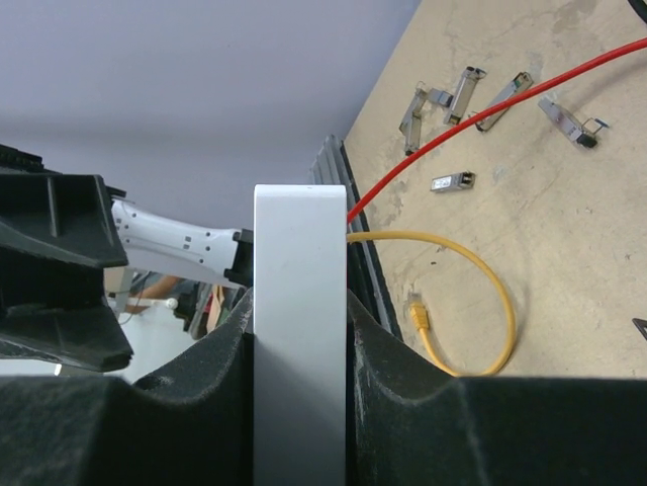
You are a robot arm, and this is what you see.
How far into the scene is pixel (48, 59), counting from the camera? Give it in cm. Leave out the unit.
62.7

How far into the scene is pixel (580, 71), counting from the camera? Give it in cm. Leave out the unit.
32.1

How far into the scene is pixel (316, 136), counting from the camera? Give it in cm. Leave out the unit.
76.9

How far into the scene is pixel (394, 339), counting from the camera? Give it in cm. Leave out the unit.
9.8

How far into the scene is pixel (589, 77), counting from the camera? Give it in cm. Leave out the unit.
32.7

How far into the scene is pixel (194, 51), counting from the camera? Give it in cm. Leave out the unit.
64.6

